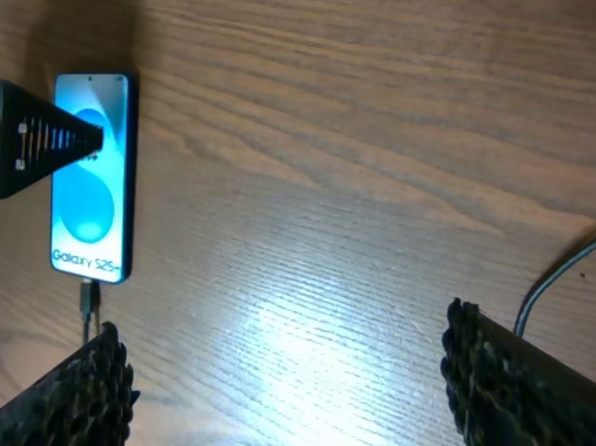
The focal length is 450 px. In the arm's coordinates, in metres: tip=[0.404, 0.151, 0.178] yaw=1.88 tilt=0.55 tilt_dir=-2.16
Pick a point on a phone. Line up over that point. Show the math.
Phone: at (92, 183)
Where the gripper would land: (383, 251)
Error right in the image ≈ -0.213 m
Error up in the image ≈ 0.042 m
Image right, in the arm's axes = (cos(yaw), sin(yaw)) = (cos(1.88), sin(1.88)) = (-0.304, 0.953)
Image up, in the arm's axes = (-sin(yaw), cos(yaw)) = (-0.953, -0.304)
Move = error right × image right + error up × image up = -0.213 × (-0.304, 0.953) + 0.042 × (-0.953, -0.304) = (0.025, -0.216) m
Target = tip + move = (0.404, 0.151) + (0.025, -0.216) = (0.429, -0.065) m
Distance to move = √(0.025² + (-0.216)²) = 0.217 m
Lined up already (within 0.02 m)? 0.217 ≥ 0.02, so no
